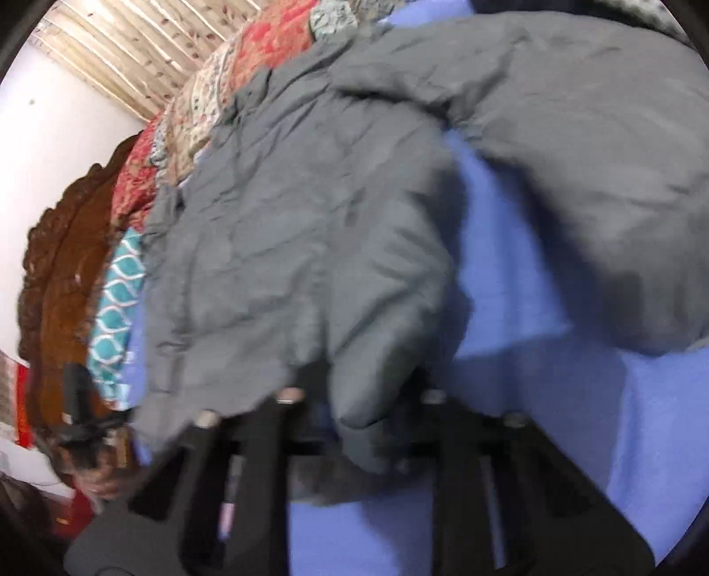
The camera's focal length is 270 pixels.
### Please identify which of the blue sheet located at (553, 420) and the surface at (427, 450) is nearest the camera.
the surface at (427, 450)

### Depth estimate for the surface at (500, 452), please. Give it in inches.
approx. 2.4 in

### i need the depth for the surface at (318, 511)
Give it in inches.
approx. 4.8 in

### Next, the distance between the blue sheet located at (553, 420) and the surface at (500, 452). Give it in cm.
approx. 5.8 cm

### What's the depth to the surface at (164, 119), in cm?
approx. 55.8 cm

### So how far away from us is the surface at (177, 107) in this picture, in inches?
approx. 19.6 in

